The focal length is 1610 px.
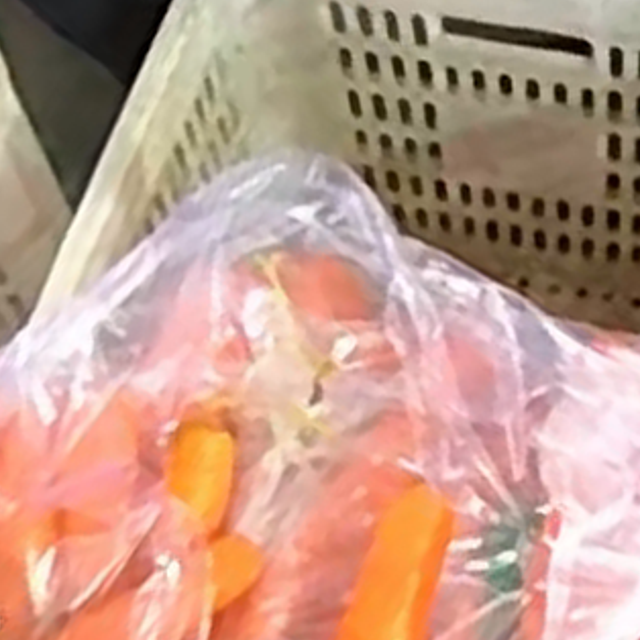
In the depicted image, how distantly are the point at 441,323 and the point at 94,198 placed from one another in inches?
10.14

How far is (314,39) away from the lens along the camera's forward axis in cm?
94.8

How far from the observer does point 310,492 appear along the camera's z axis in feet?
2.360

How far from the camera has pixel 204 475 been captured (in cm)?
71.5

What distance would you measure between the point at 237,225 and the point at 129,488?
0.124 metres

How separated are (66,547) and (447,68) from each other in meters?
0.400

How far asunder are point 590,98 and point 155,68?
246 millimetres

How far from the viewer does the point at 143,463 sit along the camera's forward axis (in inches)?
26.16

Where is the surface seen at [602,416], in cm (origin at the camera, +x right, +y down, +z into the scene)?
(11.2, 3.8, 63.1)

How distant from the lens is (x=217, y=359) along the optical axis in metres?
0.705

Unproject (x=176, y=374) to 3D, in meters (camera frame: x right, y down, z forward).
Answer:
(-0.058, 0.022, 0.667)

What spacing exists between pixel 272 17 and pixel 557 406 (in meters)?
0.387

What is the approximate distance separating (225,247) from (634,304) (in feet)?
1.431

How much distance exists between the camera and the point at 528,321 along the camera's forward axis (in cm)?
65.8

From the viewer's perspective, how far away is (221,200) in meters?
0.695

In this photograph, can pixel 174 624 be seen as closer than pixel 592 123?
Yes

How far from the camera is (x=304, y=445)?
721 mm

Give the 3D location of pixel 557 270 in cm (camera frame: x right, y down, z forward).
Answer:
(15.9, -3.4, 107.1)

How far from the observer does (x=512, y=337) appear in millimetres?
652
